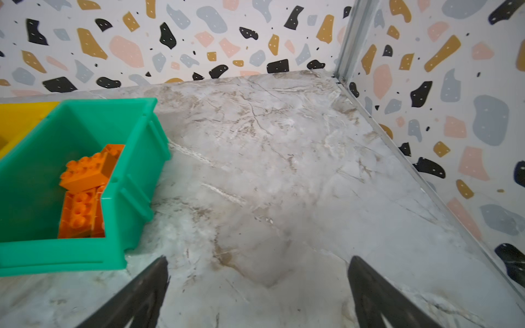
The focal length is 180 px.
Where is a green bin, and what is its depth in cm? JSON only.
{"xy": [82, 125], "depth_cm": 24.8}
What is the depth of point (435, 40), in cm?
28.3
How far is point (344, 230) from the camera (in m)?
0.215
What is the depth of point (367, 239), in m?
0.209
